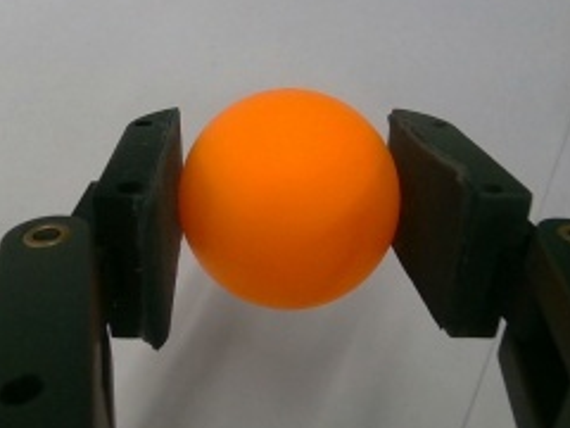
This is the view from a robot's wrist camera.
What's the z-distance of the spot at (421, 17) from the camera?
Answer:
203 millimeters
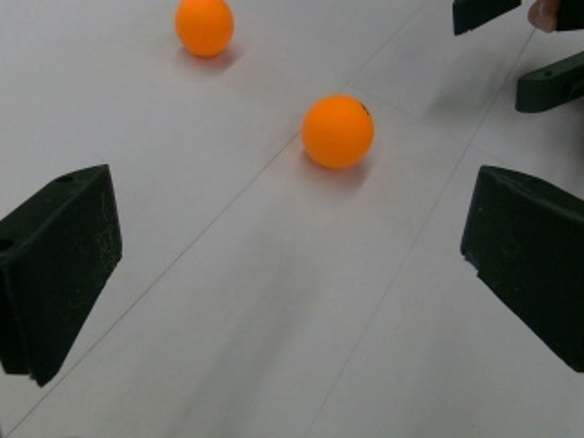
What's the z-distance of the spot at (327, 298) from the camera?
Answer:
192 millimeters
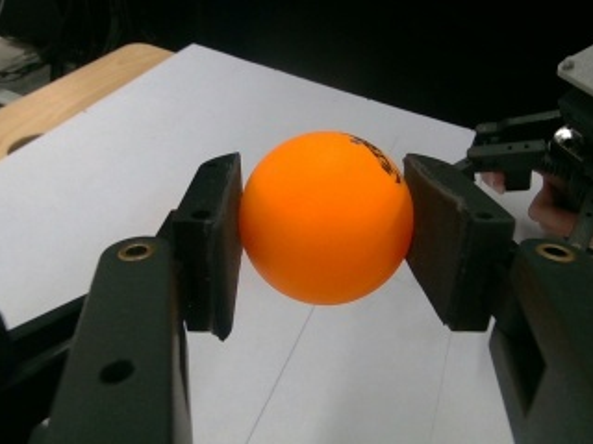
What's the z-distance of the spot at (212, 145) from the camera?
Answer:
394 millimeters
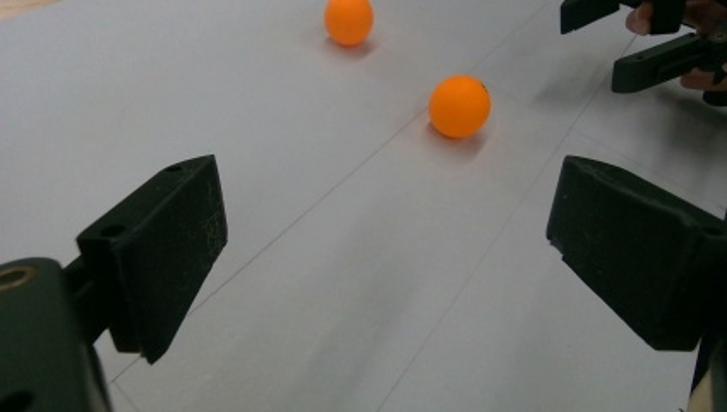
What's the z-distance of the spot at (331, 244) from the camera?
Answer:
201 millimeters
